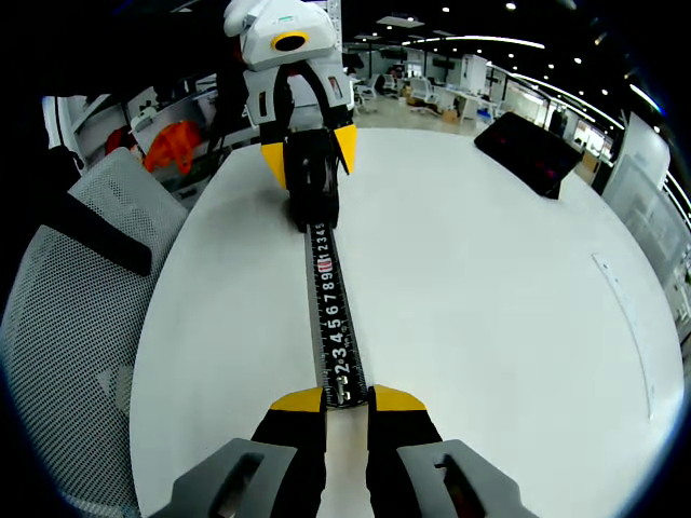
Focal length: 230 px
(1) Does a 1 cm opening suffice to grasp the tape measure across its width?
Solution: no
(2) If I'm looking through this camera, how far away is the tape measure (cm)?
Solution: 11.6 cm
